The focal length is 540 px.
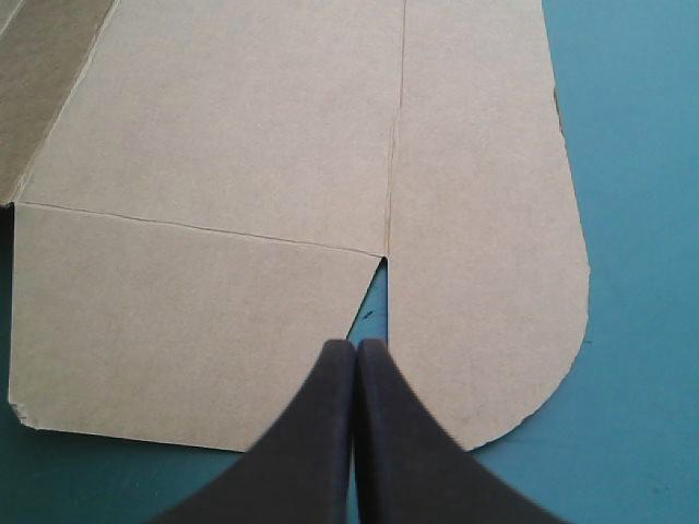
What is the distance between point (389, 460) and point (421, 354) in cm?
16.0

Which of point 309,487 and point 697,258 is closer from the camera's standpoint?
point 309,487

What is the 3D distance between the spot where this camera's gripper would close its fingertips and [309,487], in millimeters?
57

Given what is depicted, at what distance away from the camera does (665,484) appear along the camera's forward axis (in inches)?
8.38

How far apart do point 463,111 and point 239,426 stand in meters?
0.205

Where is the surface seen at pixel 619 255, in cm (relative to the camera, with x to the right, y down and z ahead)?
(13.7, 1.0, 27.5)

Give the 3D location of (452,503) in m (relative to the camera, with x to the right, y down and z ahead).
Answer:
(0.012, 0.031, 0.063)

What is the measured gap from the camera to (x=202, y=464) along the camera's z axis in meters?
0.203

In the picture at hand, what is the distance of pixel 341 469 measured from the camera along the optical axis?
0.072 m

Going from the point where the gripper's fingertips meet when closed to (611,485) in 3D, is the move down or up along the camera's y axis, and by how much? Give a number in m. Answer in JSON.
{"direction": "down", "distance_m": 0.065}

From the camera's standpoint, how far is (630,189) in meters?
0.295

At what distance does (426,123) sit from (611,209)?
4.26 inches

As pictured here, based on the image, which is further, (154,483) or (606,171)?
(606,171)

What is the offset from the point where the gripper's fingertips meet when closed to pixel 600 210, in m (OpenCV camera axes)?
(0.133, -0.046, 0.167)

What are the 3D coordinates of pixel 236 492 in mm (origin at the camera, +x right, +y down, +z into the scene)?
(-13, 30, 64)

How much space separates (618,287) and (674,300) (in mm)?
26

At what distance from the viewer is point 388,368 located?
10.4 centimetres

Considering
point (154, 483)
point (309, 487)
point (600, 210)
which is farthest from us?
point (600, 210)

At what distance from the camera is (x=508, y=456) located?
21.6 centimetres

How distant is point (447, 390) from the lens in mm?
223

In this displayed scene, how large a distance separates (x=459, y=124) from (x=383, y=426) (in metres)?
0.244

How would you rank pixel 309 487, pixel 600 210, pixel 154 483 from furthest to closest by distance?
pixel 600 210 > pixel 154 483 > pixel 309 487

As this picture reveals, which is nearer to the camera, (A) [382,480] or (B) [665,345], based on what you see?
(A) [382,480]

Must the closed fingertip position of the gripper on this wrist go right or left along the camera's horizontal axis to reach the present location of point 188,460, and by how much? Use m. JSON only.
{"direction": "left", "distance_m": 0.061}

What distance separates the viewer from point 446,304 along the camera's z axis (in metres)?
0.244

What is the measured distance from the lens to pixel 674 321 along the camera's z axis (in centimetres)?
25.7
